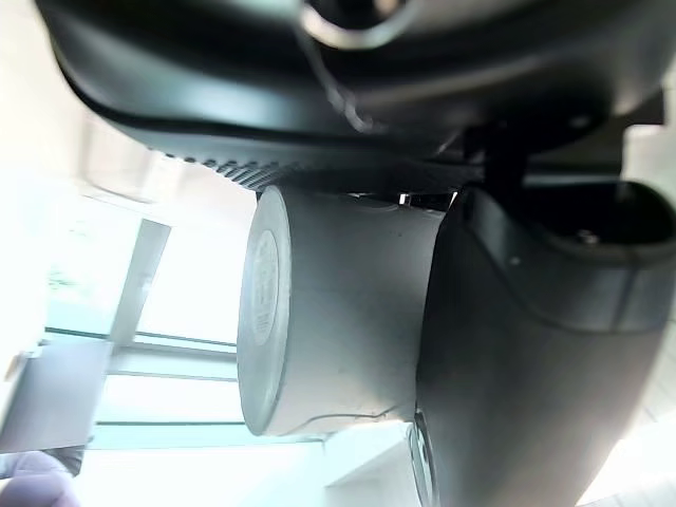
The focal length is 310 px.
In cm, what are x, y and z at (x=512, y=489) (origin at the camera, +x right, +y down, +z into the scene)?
(3.0, 4.1, 6.0)

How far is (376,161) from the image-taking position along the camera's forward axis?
0.198 ft

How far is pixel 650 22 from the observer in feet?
0.12

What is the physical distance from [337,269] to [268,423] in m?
0.04

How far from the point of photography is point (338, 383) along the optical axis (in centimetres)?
7.1

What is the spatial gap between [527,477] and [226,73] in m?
0.08

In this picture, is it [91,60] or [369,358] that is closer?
[91,60]

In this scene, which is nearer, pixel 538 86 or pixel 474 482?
pixel 538 86

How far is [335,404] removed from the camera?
0.07 metres

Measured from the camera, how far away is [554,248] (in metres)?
0.04

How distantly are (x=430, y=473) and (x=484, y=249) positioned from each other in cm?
5.3

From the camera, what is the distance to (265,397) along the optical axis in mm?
73

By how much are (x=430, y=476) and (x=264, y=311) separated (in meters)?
0.05

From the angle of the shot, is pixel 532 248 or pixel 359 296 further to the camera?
pixel 359 296

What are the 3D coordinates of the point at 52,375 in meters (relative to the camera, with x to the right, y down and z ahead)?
(-1.007, 0.351, 1.046)

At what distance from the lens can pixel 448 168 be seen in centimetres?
6.2

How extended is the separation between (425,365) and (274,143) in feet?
0.18

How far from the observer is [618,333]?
0.04 meters

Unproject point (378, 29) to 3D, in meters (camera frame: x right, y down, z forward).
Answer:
(0.003, -0.030, 0.039)

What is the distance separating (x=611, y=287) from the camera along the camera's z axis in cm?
4.2
